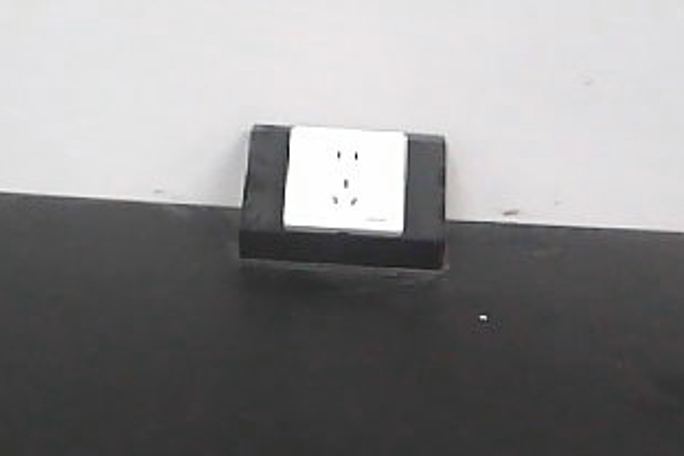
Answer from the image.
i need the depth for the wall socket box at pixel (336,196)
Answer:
77.3 cm
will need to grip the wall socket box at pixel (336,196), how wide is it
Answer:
14.4 cm
